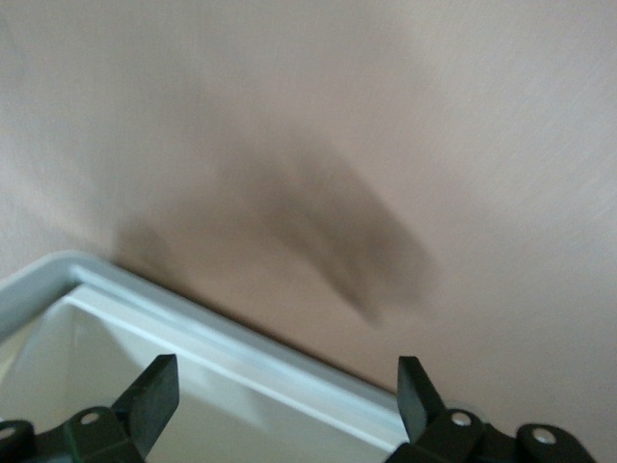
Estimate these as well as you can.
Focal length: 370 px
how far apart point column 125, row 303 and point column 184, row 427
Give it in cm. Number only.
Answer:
9.6
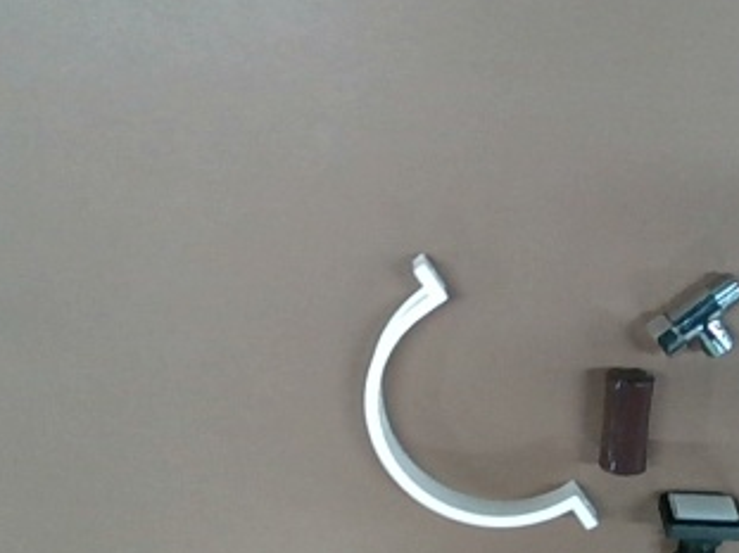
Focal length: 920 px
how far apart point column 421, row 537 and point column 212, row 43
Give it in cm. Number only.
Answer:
33.2
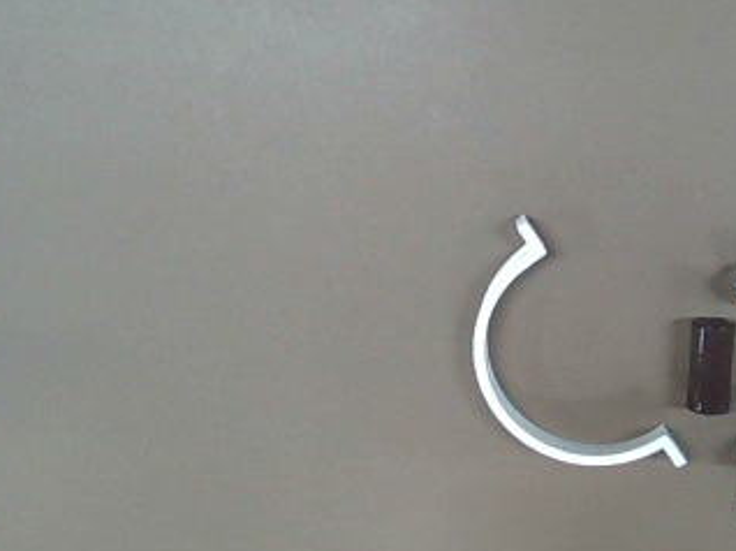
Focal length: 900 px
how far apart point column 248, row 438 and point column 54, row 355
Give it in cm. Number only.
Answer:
15.4
